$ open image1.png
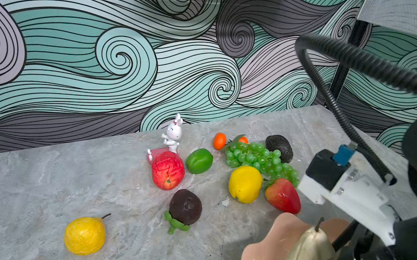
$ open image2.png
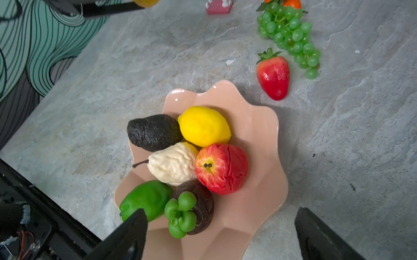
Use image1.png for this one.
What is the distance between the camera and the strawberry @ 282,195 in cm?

37.4 centimetres

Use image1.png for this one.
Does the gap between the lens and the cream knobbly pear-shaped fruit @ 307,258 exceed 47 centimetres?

Nope

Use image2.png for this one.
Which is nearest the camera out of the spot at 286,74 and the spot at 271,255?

The spot at 271,255

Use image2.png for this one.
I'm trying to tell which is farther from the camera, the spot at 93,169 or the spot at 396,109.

The spot at 93,169

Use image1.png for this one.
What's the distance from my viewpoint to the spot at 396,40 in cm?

61.6 centimetres

